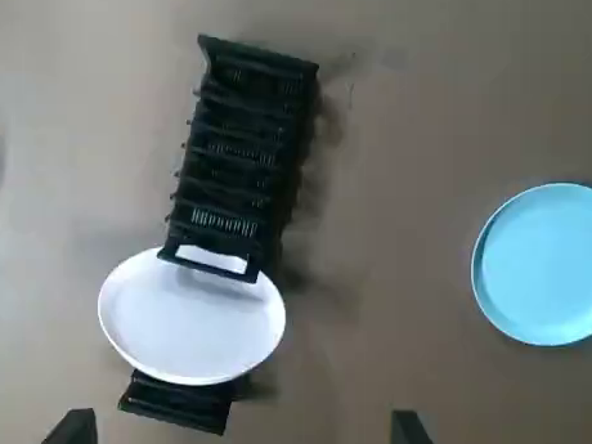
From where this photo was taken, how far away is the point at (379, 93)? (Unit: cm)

55.7

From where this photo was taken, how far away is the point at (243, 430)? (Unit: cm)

60.6

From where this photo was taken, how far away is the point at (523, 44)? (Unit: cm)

55.1

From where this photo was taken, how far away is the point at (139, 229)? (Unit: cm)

57.5

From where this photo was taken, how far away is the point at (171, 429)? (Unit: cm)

60.5

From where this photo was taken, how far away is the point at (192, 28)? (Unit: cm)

54.8

